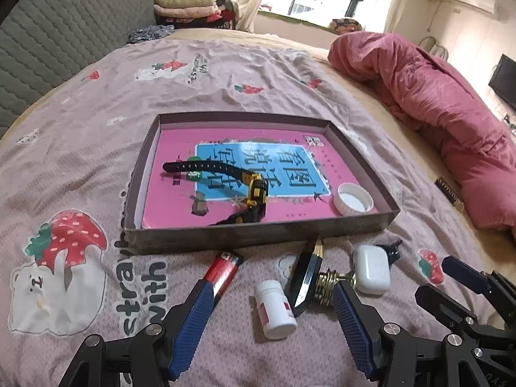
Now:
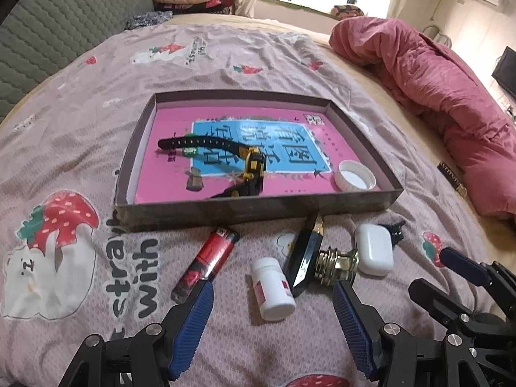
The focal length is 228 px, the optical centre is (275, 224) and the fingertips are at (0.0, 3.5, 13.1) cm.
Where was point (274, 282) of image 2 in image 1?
[277, 304]
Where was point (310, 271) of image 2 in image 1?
[311, 292]
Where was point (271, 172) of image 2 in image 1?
[273, 196]
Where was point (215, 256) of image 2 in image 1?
[220, 278]
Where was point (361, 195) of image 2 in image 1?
[359, 218]
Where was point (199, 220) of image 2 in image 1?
[204, 244]
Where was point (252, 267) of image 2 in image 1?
[256, 289]
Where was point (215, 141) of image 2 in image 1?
[219, 166]
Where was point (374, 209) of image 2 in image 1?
[372, 230]
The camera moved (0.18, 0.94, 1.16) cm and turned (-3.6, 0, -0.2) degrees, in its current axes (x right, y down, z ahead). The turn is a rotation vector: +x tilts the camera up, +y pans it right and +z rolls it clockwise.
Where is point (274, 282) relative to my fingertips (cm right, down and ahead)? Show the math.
Same point in image 1: (277, 304)
Lens distortion: small
Without the rotation = (277, 304) rotated by (3.6, 0, 0.2) degrees = (277, 288)
Parallax in y = 288 - 282 = 6 px, too small to triangulate
Depth ~ 16.8 cm
Right of the camera = (x - centre x) * depth / focal length = (274 - 275) * 16.8 / 228 = -0.1 cm
Down from the camera = (y - centre y) * depth / focal length = (282 - 224) * 16.8 / 228 = 4.3 cm
From the fingertips = (right, down, depth) - fingertips = (-0.1, 4.3, 16.8) - (0.0, 3.5, 13.1) = (-0.1, 0.8, 3.7) cm
Between the fingers? no
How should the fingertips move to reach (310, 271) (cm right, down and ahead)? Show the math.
Same point in image 1: (311, 292)
Lens distortion: small
Without the rotation = (311, 292) rotated by (3.6, 0, 0.2) degrees = (310, 277)
Parallax in y = 277 - 271 = 6 px, too small to triangulate
Depth ~ 19.0 cm
Right of the camera = (x - centre x) * depth / focal length = (310 - 275) * 19.0 / 228 = 2.9 cm
Down from the camera = (y - centre y) * depth / focal length = (271 - 224) * 19.0 / 228 = 3.9 cm
From the fingertips = (right, down, depth) - fingertips = (2.9, 3.9, 19.0) - (0.0, 3.5, 13.1) = (2.9, 0.4, 5.9) cm
Between the fingers? no
